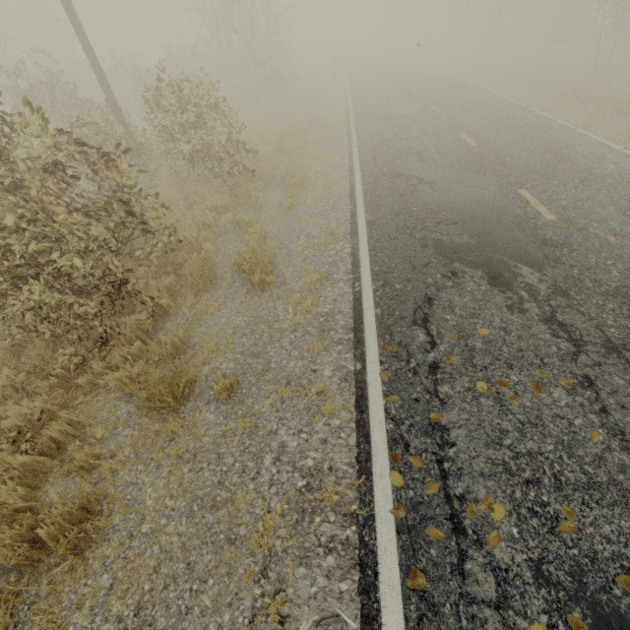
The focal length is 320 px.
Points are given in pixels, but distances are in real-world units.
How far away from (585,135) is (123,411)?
555 inches

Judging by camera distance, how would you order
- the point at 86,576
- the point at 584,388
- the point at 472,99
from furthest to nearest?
the point at 472,99 → the point at 584,388 → the point at 86,576

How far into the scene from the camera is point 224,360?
4.66 metres

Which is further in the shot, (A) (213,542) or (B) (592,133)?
(B) (592,133)

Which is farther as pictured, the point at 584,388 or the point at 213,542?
the point at 584,388

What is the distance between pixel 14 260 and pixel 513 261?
7.55 m

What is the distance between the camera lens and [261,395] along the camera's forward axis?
163 inches

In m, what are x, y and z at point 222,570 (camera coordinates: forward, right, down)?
(2.82, -0.82, 2.29)

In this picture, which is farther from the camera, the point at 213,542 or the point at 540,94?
the point at 540,94

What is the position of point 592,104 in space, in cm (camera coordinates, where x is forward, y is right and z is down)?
(1297, 1141, -865)

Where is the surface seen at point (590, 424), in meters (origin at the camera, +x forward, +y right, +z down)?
(3.18, 2.78, 1.11)

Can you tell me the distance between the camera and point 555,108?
13.1m

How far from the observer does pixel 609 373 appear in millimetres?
3568

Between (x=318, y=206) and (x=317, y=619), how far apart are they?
7.85 m

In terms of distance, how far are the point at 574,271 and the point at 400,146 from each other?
7.67 metres

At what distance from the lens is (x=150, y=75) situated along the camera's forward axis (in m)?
17.2

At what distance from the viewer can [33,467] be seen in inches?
145

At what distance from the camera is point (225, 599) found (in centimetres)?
267

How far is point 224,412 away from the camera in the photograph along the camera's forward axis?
4004 millimetres

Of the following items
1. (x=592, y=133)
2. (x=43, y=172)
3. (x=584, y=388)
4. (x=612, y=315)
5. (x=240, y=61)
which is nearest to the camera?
(x=584, y=388)

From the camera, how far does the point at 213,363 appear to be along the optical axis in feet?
15.2

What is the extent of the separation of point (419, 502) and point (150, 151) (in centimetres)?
1363
